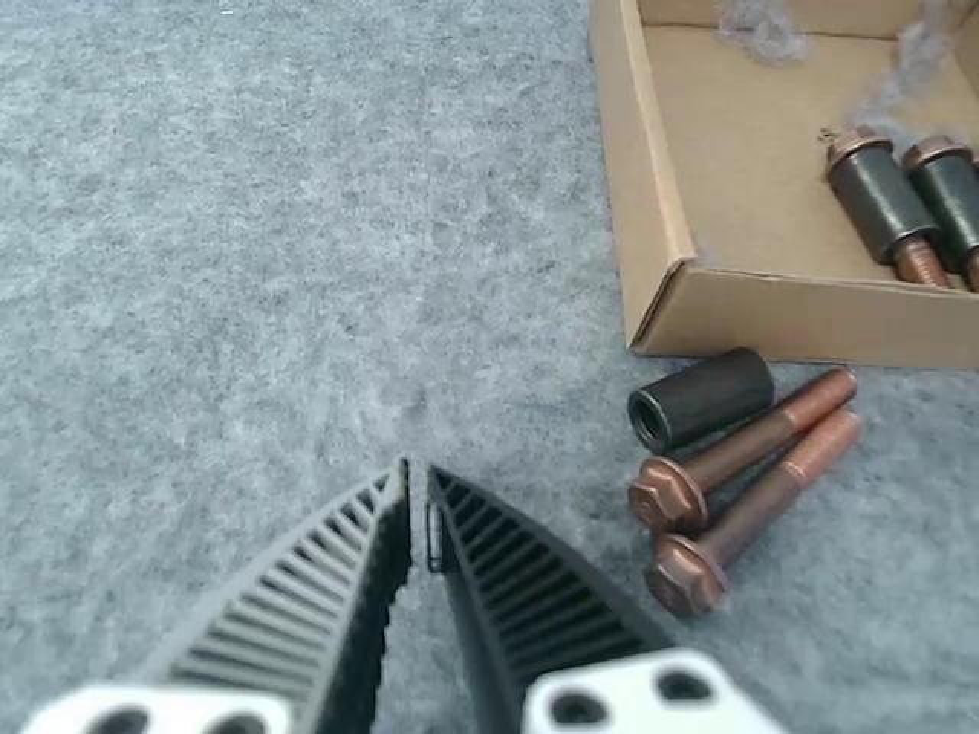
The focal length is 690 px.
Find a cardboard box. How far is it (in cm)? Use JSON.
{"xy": [797, 314], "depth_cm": 17.9}
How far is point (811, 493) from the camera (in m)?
0.182
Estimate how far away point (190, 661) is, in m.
0.079
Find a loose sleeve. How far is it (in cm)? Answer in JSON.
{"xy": [699, 398], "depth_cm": 17.3}
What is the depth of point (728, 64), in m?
0.280
